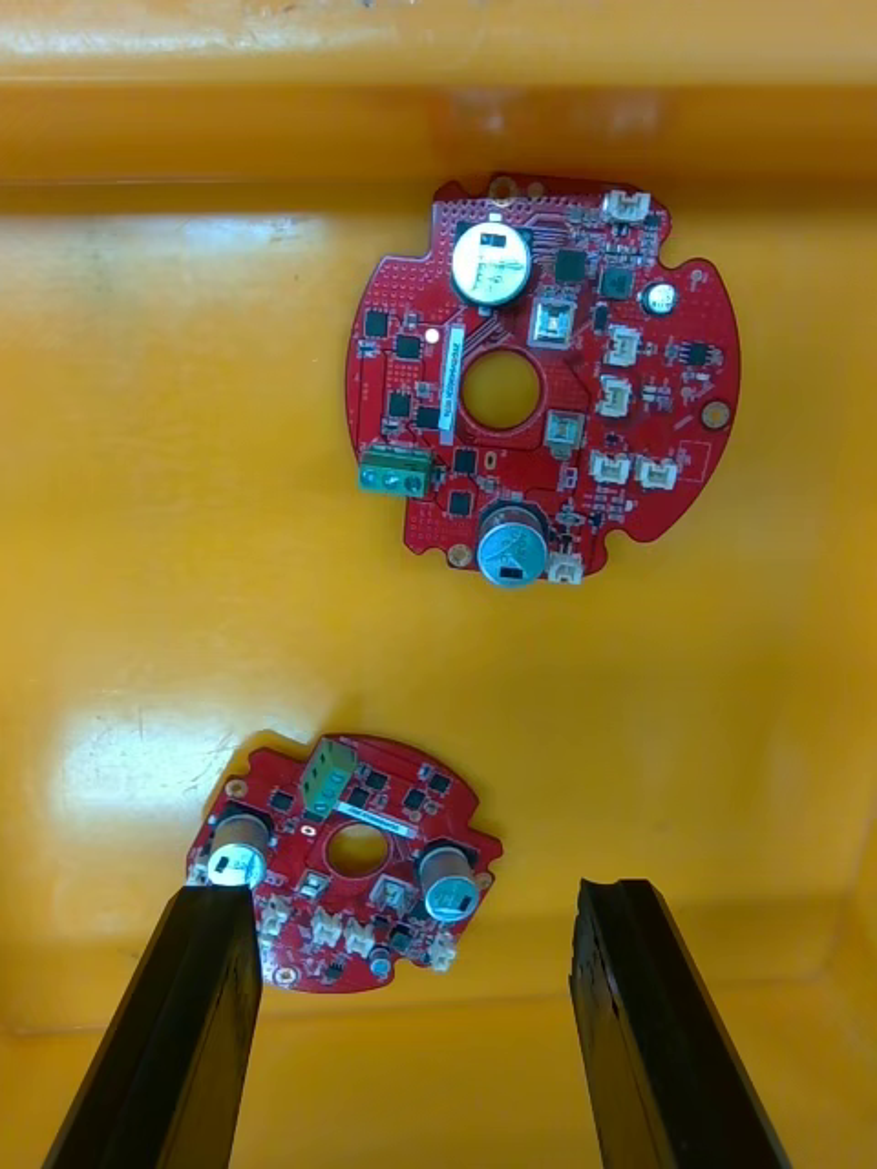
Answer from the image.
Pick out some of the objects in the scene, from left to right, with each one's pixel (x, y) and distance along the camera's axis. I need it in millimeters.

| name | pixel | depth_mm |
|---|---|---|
| yellow plastic bin | [198, 201] | 158 |
| red circuit board | [322, 928] | 227 |
| red circuit board | [636, 358] | 163 |

